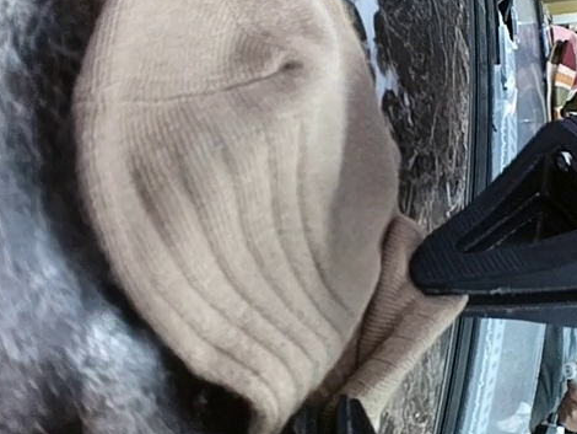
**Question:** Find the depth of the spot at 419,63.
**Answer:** 156 mm

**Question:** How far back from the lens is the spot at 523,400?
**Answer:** 439 mm

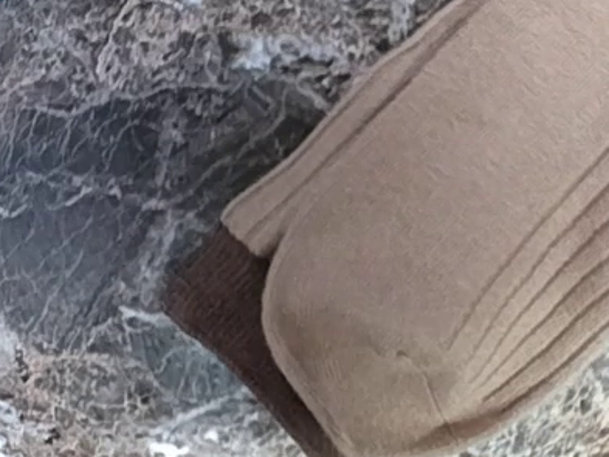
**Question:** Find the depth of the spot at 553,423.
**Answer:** 136 mm

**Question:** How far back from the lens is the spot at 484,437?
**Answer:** 127 mm

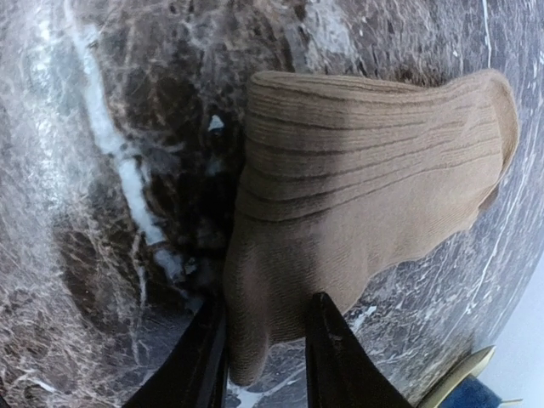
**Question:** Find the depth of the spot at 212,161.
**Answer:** 73 mm

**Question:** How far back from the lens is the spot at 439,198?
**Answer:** 108 mm

